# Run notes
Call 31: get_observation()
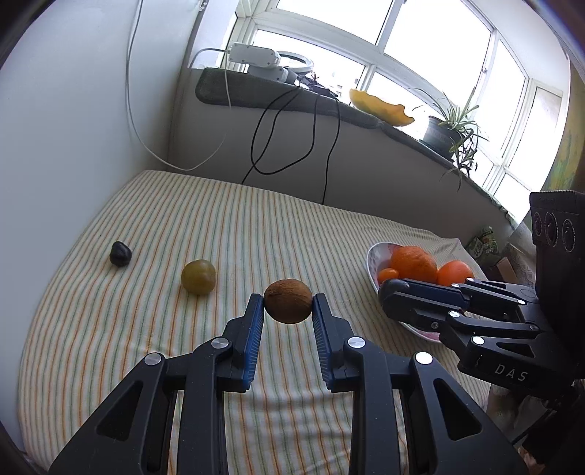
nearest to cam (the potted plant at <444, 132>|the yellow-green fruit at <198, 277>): yellow-green fruit
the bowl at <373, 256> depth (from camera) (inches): 11
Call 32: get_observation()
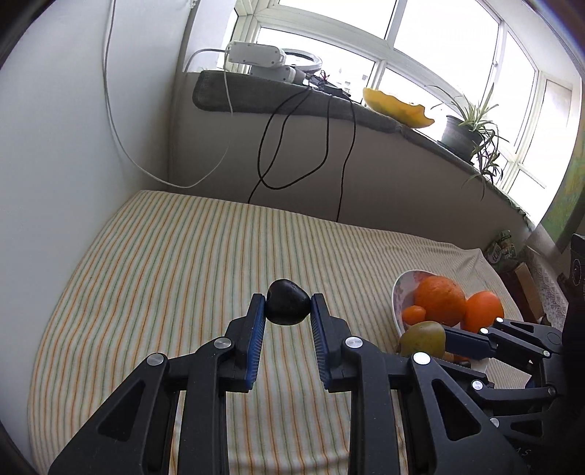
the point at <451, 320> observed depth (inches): 8
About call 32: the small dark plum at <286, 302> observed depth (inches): 4
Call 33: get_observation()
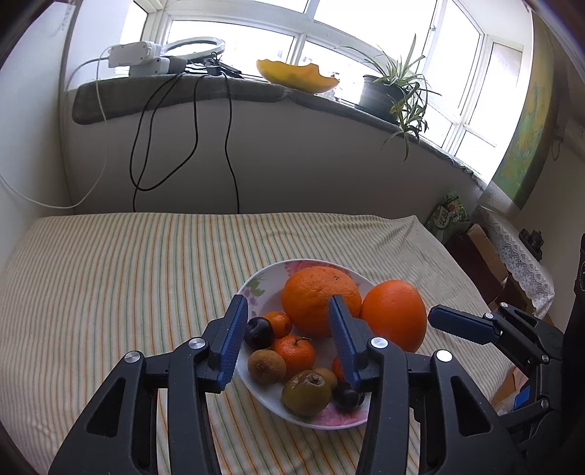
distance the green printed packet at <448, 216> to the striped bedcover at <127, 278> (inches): 38
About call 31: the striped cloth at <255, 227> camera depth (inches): 12
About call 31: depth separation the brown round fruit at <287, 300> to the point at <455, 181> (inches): 18
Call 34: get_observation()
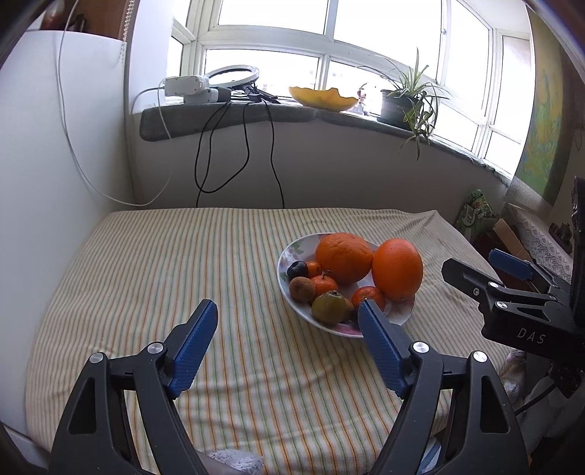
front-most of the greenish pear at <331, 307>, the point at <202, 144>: greenish pear at <331, 307>
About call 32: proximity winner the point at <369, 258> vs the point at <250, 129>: point at <369, 258>
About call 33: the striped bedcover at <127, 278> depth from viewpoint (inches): 8
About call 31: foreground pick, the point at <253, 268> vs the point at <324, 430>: point at <324, 430>
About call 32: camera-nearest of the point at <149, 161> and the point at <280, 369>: point at <280, 369>
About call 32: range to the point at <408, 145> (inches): 17
